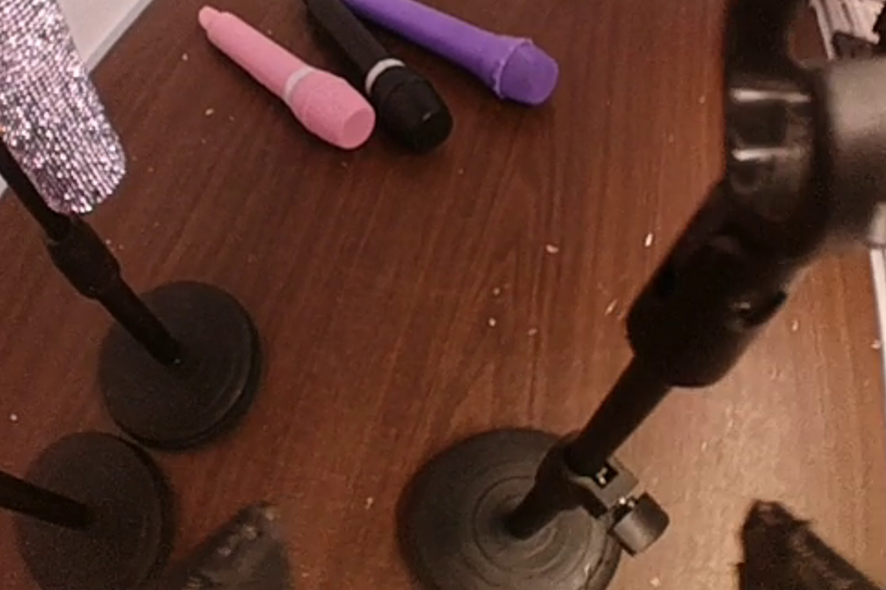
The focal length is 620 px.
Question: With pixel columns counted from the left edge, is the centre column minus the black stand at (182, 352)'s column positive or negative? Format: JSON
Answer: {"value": "positive"}

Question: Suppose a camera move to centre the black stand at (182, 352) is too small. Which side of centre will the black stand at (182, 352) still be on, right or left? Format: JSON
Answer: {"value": "left"}

